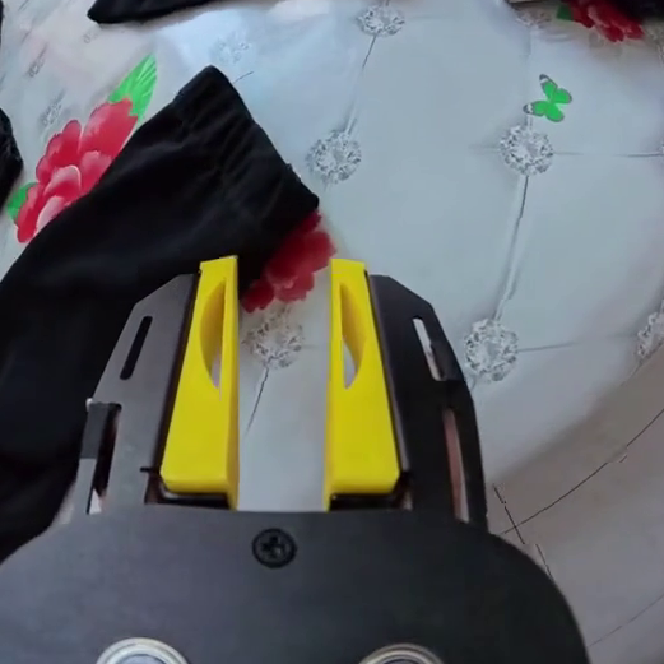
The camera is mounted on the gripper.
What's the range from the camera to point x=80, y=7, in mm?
258
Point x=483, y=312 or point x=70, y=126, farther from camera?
point x=70, y=126
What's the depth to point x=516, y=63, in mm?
180
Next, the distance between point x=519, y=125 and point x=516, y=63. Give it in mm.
50
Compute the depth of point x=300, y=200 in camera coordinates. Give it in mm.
196
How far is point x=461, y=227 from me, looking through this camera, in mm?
192
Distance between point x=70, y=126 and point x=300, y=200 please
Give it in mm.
277
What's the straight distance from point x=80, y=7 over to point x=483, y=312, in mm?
574
